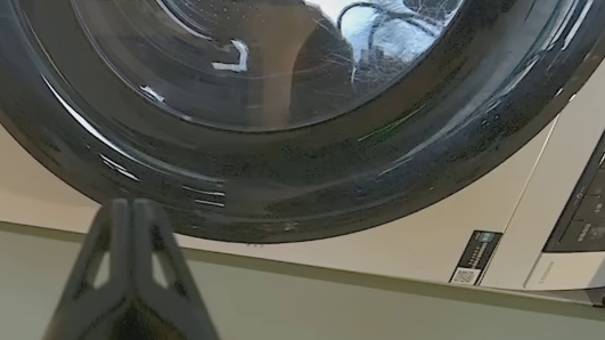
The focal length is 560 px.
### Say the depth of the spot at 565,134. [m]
0.503

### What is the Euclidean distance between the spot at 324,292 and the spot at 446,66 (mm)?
259

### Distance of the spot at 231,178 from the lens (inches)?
19.1

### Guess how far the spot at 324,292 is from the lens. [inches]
23.7

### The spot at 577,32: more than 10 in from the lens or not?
yep

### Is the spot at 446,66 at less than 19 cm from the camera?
nope

